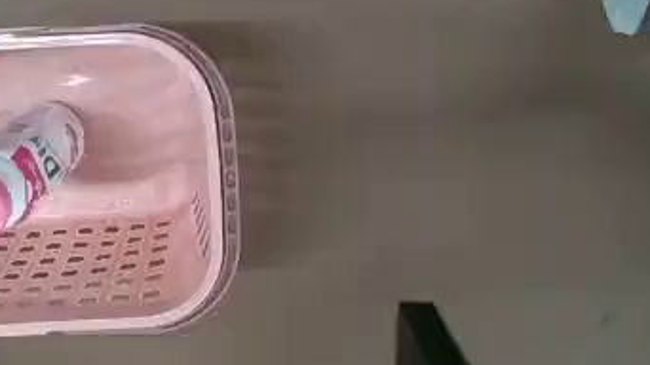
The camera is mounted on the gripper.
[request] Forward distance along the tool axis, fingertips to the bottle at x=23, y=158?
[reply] 321 mm.
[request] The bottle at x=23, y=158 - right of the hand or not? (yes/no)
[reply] No.
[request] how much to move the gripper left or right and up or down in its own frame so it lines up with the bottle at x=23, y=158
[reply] Left 128 mm, down 47 mm.
